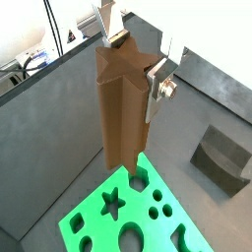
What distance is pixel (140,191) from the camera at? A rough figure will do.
40 cm
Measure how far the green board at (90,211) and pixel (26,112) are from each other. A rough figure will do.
23 cm
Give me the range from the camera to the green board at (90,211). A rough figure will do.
34 cm
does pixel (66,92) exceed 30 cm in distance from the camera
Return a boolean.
True
